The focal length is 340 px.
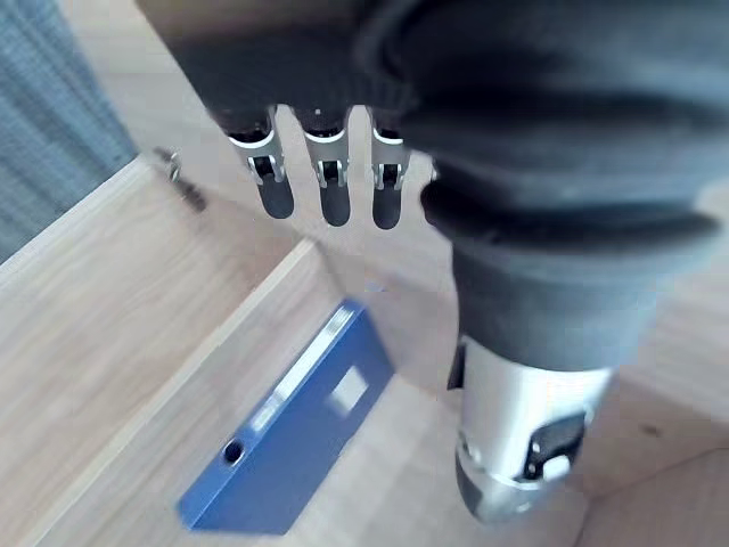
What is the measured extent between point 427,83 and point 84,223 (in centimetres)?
65.1

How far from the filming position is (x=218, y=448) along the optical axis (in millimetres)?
377

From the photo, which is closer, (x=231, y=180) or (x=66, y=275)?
(x=231, y=180)

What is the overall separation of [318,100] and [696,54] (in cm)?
6.2

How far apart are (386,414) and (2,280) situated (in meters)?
0.597

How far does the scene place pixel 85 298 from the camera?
1.834 feet

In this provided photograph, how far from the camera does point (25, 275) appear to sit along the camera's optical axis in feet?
1.615

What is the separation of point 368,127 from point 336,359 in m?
0.291

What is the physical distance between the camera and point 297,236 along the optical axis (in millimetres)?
414

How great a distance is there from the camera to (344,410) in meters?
0.505

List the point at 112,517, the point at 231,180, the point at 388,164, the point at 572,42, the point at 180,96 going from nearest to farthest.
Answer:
1. the point at 572,42
2. the point at 388,164
3. the point at 112,517
4. the point at 180,96
5. the point at 231,180

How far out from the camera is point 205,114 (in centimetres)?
36.0

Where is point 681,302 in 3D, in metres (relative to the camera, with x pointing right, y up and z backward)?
(0.151, -0.009, -0.170)

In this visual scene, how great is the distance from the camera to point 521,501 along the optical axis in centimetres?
6.5

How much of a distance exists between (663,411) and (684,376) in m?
0.061

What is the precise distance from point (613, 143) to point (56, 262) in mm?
694

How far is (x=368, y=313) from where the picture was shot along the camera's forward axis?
1.494 ft

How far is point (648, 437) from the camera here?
275mm

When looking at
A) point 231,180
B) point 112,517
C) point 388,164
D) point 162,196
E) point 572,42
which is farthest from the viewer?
point 162,196

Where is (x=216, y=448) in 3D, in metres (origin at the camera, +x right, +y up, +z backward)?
(-0.172, -0.180, -0.377)

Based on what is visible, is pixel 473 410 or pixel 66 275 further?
pixel 66 275

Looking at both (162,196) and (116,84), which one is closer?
(116,84)

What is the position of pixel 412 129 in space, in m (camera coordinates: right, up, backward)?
(0.005, 0.020, -0.046)
